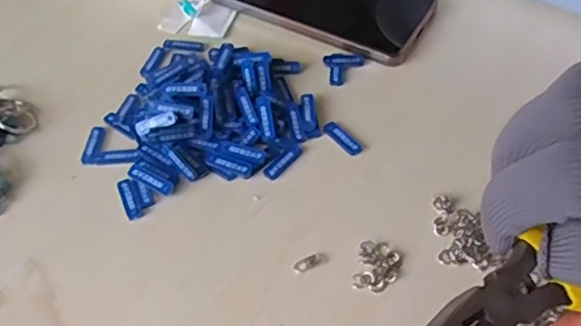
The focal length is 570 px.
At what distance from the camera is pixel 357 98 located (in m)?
0.382

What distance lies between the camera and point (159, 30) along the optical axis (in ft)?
1.445

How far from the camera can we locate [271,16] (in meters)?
0.430

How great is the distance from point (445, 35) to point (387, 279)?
19.8 cm

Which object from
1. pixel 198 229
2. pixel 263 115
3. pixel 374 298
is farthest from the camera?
pixel 263 115

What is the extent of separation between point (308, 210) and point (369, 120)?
7.7 cm

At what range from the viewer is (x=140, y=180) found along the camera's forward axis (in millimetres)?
346

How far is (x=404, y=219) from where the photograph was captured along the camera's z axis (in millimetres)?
322

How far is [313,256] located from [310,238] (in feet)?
0.040

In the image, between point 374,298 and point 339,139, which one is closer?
point 374,298

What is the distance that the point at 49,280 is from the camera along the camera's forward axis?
1.037 feet

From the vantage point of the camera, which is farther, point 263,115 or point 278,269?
point 263,115

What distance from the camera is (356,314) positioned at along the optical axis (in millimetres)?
294

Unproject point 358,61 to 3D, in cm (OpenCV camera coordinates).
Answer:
(4.8, -7.2, 40.6)

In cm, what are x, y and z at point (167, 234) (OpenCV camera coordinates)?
(-7.1, 4.2, 33.0)

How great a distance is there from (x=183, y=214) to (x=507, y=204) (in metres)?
0.212

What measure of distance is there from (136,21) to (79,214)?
0.182 m

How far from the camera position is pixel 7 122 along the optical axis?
0.378 m

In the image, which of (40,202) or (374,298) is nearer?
(374,298)

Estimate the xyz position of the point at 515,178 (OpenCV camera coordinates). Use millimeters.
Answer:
(66, 5, 169)

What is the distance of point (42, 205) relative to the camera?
34.7 cm

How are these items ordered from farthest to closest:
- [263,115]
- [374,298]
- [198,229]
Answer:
[263,115], [198,229], [374,298]

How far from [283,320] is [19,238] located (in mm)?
163
